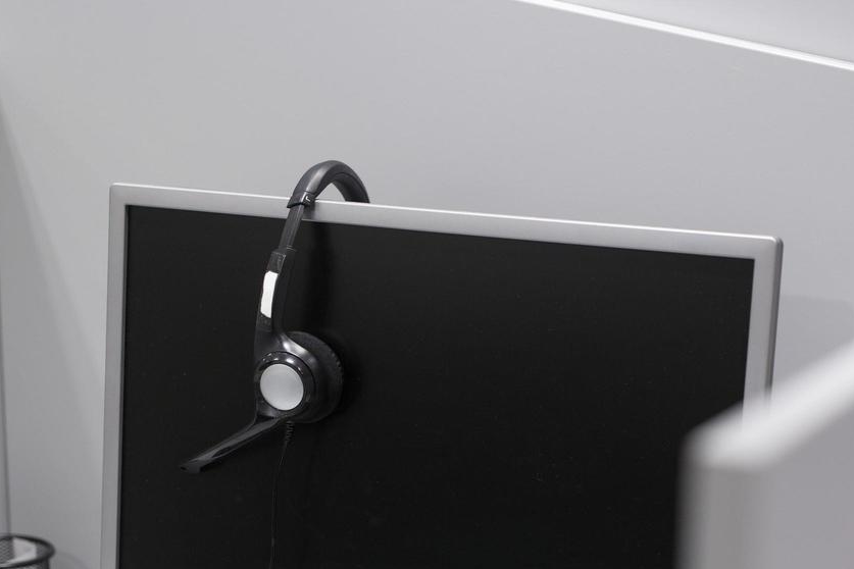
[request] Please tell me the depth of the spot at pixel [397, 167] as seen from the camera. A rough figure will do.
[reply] 1.7 metres
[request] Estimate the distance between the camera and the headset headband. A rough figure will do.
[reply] 1.6 metres
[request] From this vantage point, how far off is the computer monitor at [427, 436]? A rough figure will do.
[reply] 1.6 metres
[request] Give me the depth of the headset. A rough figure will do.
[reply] 1.6 metres
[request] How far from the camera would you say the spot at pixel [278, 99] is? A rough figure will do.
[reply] 1.7 metres
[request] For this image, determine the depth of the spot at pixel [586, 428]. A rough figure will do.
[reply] 1.5 metres
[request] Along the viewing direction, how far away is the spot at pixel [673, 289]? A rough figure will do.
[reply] 1.5 metres
